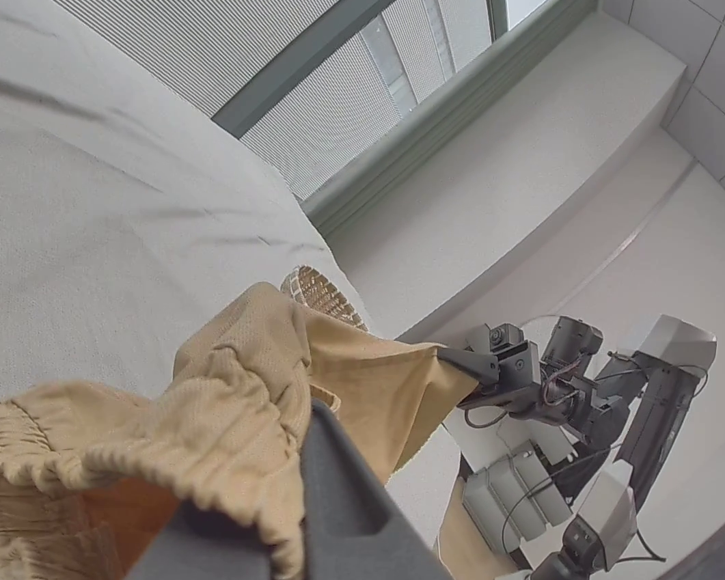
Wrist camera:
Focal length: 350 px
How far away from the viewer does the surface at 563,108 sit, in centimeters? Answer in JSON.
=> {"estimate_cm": 199.8}
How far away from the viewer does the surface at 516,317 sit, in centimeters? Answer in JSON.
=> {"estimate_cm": 268.1}
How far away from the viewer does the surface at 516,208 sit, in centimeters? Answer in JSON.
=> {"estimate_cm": 205.8}
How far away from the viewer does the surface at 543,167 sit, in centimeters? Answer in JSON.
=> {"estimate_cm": 202.4}
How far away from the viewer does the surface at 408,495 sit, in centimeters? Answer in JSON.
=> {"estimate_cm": 67.5}
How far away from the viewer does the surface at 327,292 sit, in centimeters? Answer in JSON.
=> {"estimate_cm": 79.6}
